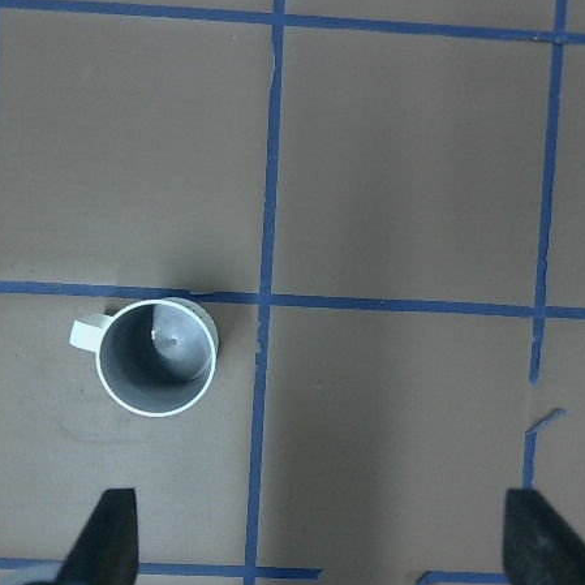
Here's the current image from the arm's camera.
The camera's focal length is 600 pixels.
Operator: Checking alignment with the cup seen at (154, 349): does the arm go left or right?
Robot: left
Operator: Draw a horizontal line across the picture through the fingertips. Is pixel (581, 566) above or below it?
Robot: below
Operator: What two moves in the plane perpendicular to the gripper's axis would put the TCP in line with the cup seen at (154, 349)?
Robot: left by 4.5 in and down by 1.4 in
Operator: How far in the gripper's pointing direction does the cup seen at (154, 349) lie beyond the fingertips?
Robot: approximately 14.0 in
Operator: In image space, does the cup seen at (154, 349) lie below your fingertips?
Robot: no
